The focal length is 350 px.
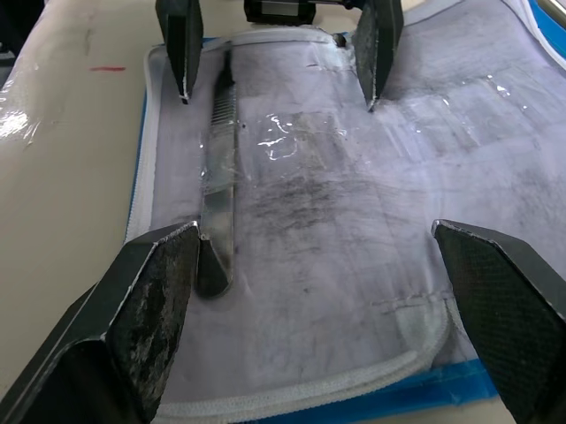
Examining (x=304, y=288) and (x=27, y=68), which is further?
(x=27, y=68)

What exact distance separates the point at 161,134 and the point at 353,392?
0.112m

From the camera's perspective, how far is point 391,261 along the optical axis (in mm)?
106

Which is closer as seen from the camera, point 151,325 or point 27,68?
point 151,325

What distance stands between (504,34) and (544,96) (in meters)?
0.042

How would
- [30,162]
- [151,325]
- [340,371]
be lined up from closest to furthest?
[151,325] → [340,371] → [30,162]

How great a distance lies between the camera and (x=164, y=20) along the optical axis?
0.451 feet

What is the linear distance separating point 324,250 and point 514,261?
5.2 cm

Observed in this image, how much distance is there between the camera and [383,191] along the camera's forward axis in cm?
12.2

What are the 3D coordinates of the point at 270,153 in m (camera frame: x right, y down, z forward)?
(-0.005, -0.021, 0.133)

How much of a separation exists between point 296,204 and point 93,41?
0.529ft

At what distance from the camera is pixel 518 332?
0.213 ft

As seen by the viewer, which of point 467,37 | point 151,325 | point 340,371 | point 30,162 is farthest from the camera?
point 467,37

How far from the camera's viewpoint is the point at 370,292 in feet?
0.329

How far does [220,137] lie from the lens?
0.139 meters

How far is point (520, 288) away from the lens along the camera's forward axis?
6.4 cm

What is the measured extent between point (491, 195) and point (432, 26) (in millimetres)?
104

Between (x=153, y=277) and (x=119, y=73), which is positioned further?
(x=119, y=73)

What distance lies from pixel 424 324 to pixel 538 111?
0.347ft

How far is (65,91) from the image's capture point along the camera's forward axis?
168 millimetres

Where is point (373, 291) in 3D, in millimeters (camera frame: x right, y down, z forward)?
(26, 24, 100)

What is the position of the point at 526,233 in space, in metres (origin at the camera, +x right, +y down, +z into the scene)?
(0.077, 0.008, 0.110)

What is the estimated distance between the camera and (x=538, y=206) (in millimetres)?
116
